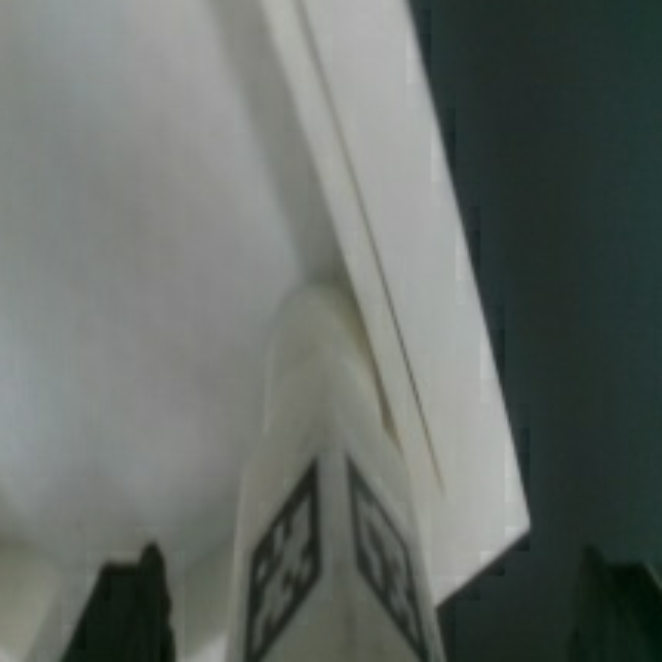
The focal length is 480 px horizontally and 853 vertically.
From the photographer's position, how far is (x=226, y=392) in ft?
0.506

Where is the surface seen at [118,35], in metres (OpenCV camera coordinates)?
(-0.055, -0.043, 0.127)

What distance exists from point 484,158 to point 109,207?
109 mm

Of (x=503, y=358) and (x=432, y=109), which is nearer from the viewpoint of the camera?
(x=432, y=109)

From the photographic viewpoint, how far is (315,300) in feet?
0.455

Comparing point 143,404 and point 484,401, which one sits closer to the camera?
point 484,401

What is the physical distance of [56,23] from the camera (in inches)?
4.95

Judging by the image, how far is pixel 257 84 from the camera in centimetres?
13.2

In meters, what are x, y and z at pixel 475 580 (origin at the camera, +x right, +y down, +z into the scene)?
(0.055, 0.054, 0.186)

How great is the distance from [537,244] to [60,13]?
0.139 m

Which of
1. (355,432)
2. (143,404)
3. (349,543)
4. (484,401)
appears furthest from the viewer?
(143,404)

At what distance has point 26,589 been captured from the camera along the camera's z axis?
0.157 metres

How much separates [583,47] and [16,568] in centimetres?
19.6

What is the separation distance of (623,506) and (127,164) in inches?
7.11

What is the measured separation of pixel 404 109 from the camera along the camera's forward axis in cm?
11.0

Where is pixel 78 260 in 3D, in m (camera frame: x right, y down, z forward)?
(-0.073, -0.012, 0.142)

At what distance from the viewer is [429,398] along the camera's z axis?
13.0 centimetres

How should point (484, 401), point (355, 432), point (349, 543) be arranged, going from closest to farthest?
point (349, 543), point (355, 432), point (484, 401)

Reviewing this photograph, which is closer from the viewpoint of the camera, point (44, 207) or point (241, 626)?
point (241, 626)

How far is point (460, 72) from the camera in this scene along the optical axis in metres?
0.137

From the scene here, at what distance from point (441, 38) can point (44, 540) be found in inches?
6.10

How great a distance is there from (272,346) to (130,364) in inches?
1.76

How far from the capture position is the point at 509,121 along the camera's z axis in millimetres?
141
